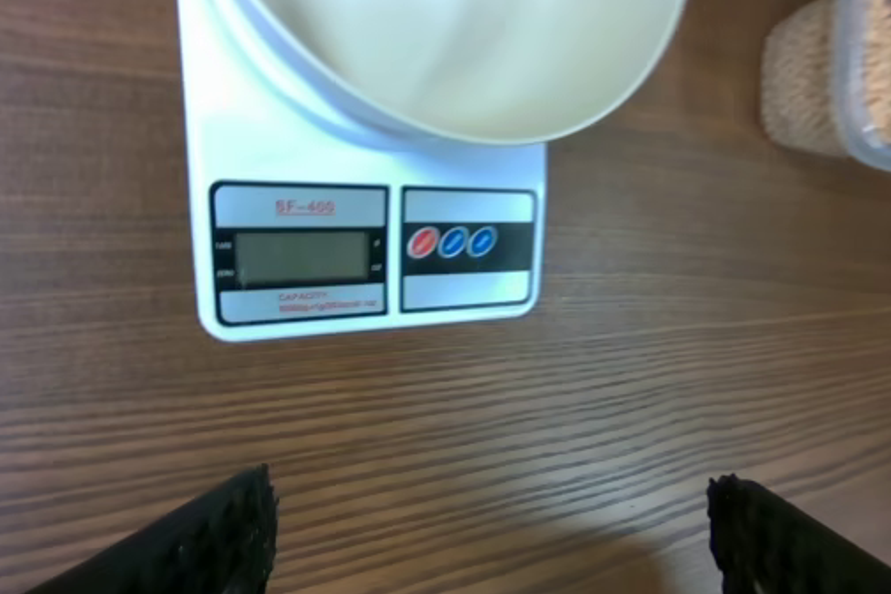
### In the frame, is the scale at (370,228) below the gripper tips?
no

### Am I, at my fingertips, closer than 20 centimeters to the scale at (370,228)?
yes

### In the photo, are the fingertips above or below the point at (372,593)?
above

